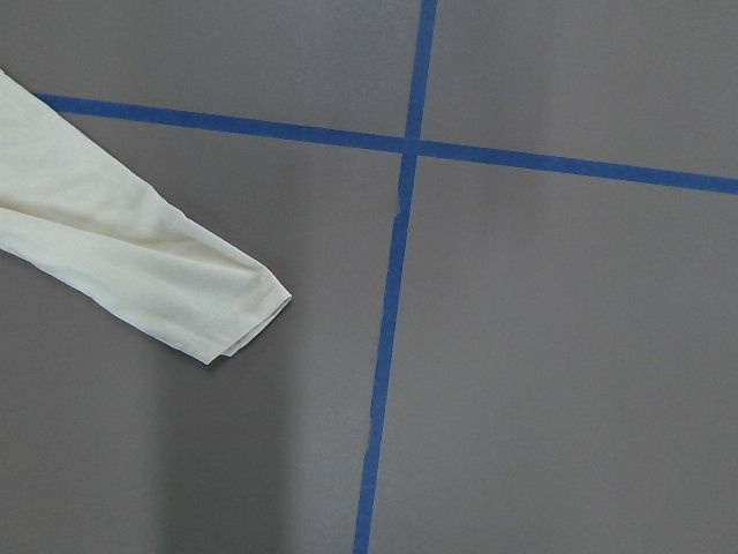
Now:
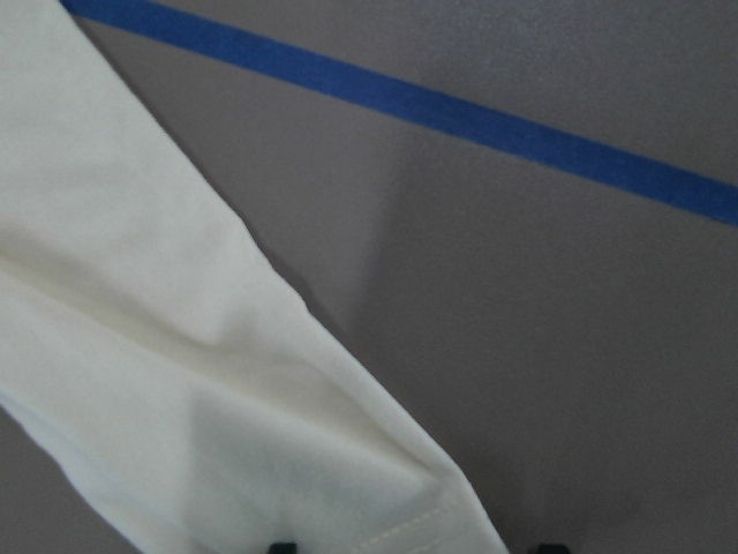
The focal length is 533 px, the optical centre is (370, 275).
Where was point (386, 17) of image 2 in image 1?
[194, 89]
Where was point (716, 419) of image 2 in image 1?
[363, 227]
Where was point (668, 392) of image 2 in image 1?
[341, 220]
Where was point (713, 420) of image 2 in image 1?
[361, 227]
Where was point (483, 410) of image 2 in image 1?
[270, 243]
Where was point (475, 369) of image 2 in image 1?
[263, 227]
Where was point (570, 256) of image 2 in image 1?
[290, 173]
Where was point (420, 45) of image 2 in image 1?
[210, 98]
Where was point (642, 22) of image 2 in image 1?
[298, 72]
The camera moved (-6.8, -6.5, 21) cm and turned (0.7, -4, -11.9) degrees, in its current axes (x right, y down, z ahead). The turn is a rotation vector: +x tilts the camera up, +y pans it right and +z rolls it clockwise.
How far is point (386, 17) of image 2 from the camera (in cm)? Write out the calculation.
Match in image 1: (194, 89)
Lens distortion: small
Corrected for the turn = (194, 89) rotated by (-0.7, 4, 11.9) degrees = (275, 72)
Disparity in x = 275 - 386 = -111 px
Pixels from centre = 275 - 370 = -95 px
Depth = (focal length × move right - pixels from centre × move ahead) / disparity = (533 × (-6.8) - (-95) × 21) / (-111) = (-3624.4 - (-1995)) / (-111) = -1629.4 / (-111) = 14.7 cm
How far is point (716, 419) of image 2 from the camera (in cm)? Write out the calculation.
Match in image 1: (363, 227)
Lens distortion: small
Corrected for the turn = (363, 227) rotated by (-0.7, 4, 11.9) degrees = (409, 237)
Disparity in x = 409 - 716 = -307 px
Pixels from centre = 409 - 370 = 39 px
Depth = (focal length × move right - pixels from centre × move ahead) / disparity = (533 × (-6.8) - 39 × 21) / (-307) = (-3624.4 - 819) / (-307) = -4443.4 / (-307) = 14.5 cm
